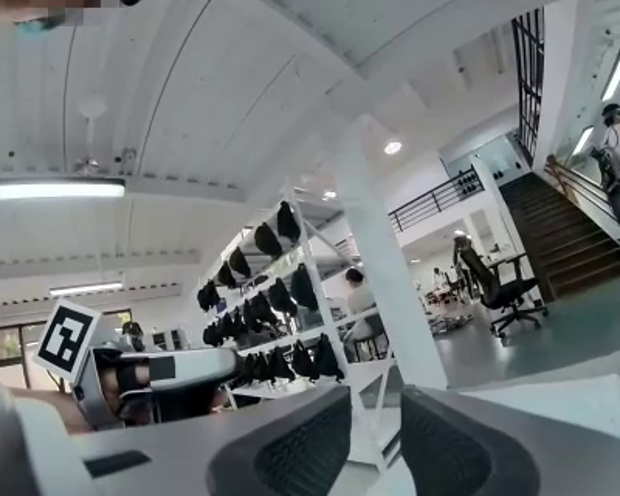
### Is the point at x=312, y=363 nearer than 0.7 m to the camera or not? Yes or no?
no

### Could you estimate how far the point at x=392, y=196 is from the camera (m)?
approximately 7.90 m

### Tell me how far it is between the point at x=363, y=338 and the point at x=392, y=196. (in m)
approximately 6.37 m

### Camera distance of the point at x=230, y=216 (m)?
approximately 3.54 m

